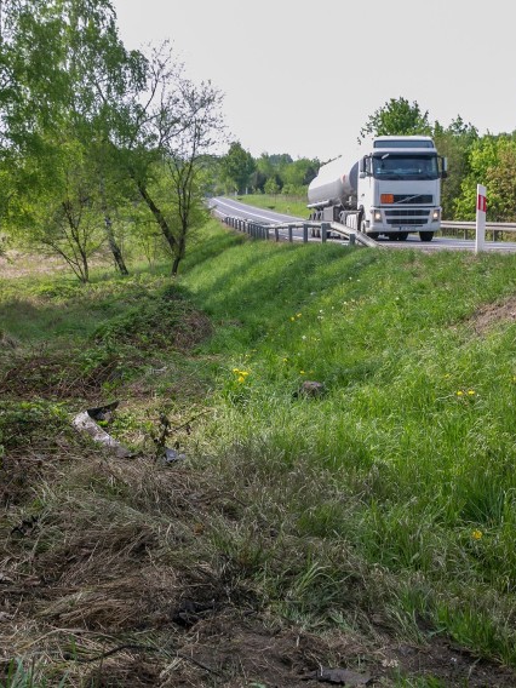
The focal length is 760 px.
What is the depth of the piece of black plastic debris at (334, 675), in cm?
321.7
